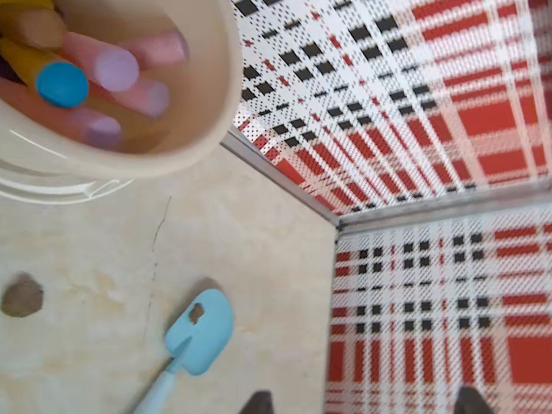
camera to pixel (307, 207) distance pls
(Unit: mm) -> 715
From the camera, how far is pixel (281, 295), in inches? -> 24.7
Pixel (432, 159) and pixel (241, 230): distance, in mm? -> 323
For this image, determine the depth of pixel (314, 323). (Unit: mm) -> 679
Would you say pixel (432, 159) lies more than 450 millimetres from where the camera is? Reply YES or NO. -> YES
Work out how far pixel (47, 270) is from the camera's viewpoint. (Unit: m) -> 0.394
